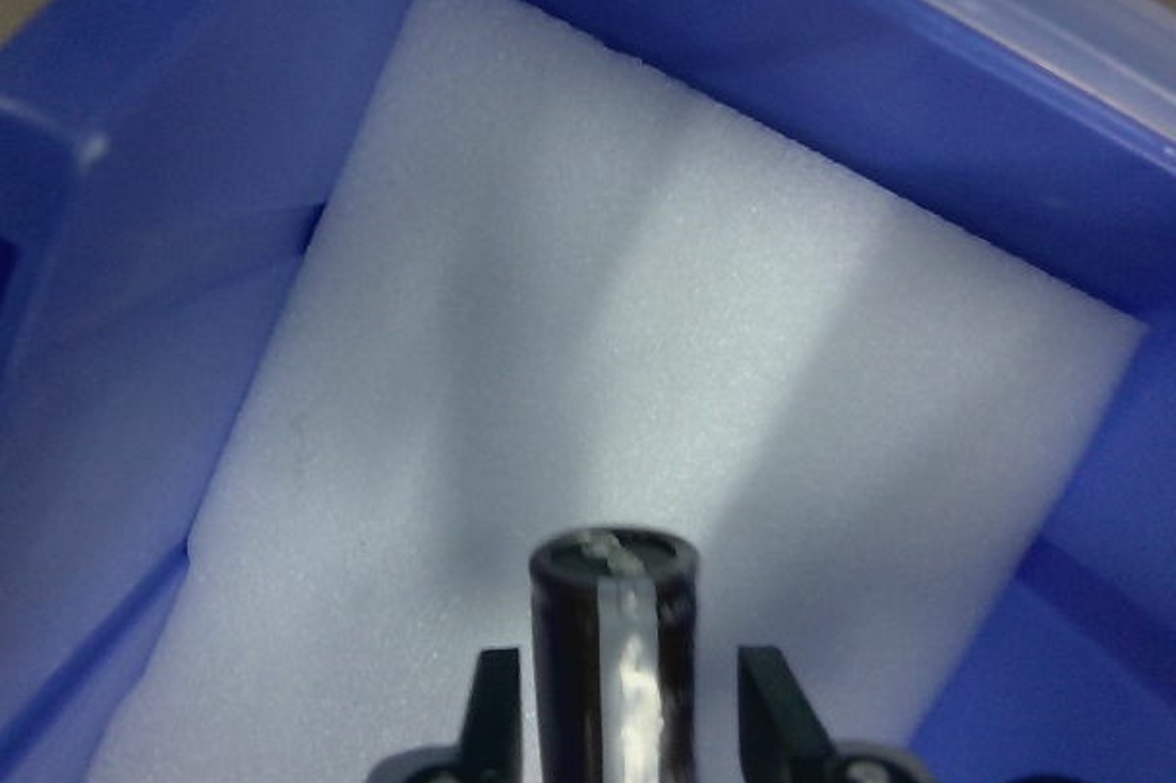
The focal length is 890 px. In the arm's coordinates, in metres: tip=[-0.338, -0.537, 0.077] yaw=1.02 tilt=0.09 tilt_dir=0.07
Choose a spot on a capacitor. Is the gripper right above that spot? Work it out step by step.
Capacitor: pixel (614, 669)
Spot straight below the gripper: (629, 699)
Gap right in the image ≈ -0.003 m
Gap up in the image ≈ 0.009 m
Image right, in the arm's axes = (cos(yaw), sin(yaw)) = (cos(1.02), sin(1.02)) = (0.523, 0.852)
Image up, in the arm's axes = (-sin(yaw), cos(yaw)) = (-0.852, 0.523)
Move = gap right · image right + gap up · image up = -0.003 · (0.523, 0.852) + 0.009 · (-0.852, 0.523) = (-0.009, 0.002) m
New position = tip + move = (-0.338, -0.537) + (-0.009, 0.002) = (-0.347, -0.535) m
Length of the move = √((-0.009)² + 0.002²) = 0.009 m
Lined up (within 0.02 m)? 0.009 < 0.02, so yes
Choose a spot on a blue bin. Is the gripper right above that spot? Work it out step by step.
Blue bin: pixel (134, 196)
Spot straight below the gripper: (629, 699)
Gap right in the image ≈ -0.065 m
Gap up in the image ≈ 0.089 m
Image right, in the arm's axes = (cos(yaw), sin(yaw)) = (cos(1.02), sin(1.02)) = (0.523, 0.852)
Image up, in the arm's axes = (-sin(yaw), cos(yaw)) = (-0.852, 0.523)
Move = gap right · image right + gap up · image up = -0.065 · (0.523, 0.852) + 0.089 · (-0.852, 0.523) = (-0.110, -0.009) m
New position = tip + move = (-0.338, -0.537) + (-0.110, -0.009) = (-0.448, -0.546) m
Length of the move = √((-0.110)² + (-0.009)²) = 0.110 m
Lined up (within 0.02 m)? 0.110 ≥ 0.02, so no
